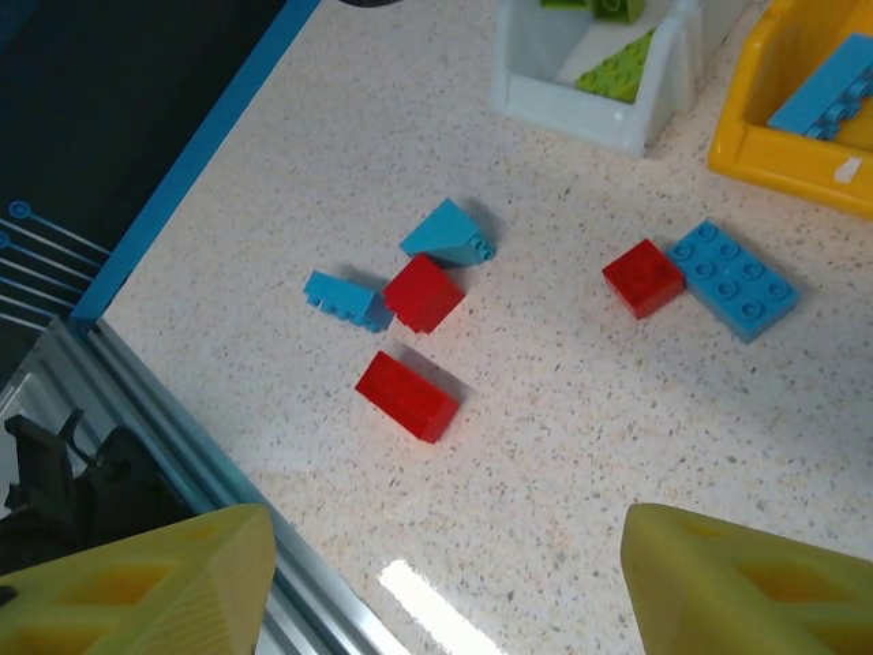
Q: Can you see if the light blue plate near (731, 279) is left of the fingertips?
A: No
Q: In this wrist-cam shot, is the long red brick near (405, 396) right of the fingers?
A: No
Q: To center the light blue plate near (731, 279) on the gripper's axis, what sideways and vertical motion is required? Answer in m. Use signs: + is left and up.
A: -0.152, -0.026
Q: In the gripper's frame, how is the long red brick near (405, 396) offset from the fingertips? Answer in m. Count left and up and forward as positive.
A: 0.023, -0.112, 0.215
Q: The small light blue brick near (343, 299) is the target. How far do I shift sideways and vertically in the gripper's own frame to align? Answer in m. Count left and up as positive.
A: 0.070, -0.073
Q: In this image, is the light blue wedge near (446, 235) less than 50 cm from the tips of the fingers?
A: Yes
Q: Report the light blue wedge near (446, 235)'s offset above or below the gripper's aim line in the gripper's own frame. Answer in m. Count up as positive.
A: -0.027
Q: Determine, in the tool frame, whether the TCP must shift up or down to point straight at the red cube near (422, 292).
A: down
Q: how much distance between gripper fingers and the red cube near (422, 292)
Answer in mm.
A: 264
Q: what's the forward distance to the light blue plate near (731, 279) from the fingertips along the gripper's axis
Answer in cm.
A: 19.5
